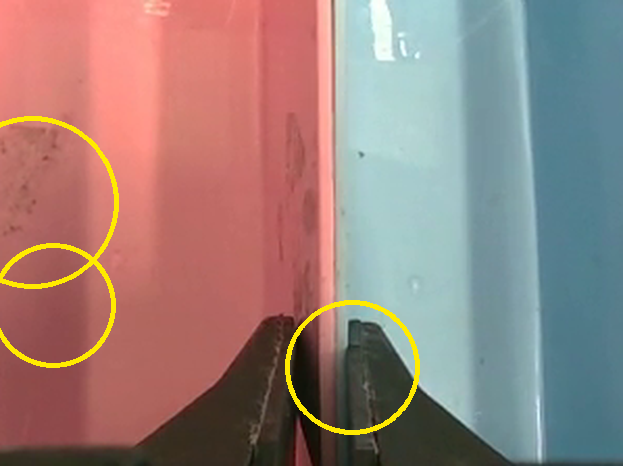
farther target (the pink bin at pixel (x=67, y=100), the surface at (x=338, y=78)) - The pink bin at pixel (x=67, y=100).
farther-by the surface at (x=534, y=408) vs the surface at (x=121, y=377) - 3.4 centimeters.
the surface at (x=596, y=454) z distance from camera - 19.9 centimeters.
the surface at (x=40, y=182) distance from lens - 18.9 centimeters.
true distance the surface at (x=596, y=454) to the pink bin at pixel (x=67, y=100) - 15.4 centimeters.
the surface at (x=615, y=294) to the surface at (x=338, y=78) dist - 9.8 centimeters.
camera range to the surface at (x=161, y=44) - 19.9 centimeters.
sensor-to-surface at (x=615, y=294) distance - 19.9 centimeters.
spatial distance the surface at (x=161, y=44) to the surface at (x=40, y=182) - 4.4 centimeters.
